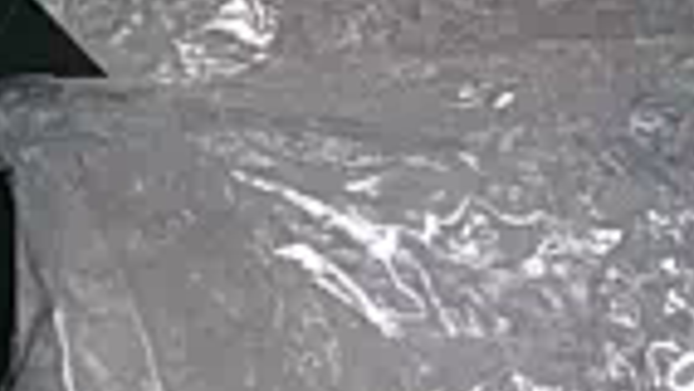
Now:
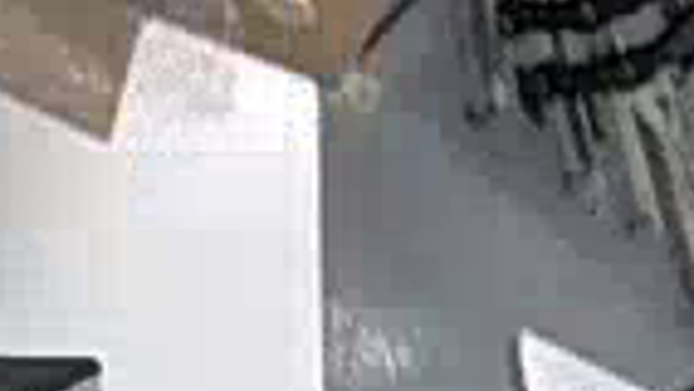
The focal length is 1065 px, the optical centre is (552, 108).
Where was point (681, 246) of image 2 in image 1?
out of view
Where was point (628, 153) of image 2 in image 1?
out of view
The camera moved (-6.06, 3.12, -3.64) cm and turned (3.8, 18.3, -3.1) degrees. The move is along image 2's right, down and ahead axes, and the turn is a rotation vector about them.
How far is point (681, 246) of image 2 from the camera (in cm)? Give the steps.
Same point in image 1: out of view, so can't triangulate
Estimated depth ≈ 460.1 cm
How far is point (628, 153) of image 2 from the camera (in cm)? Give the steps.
Same point in image 1: out of view, so can't triangulate
Estimated depth ≈ 435.4 cm
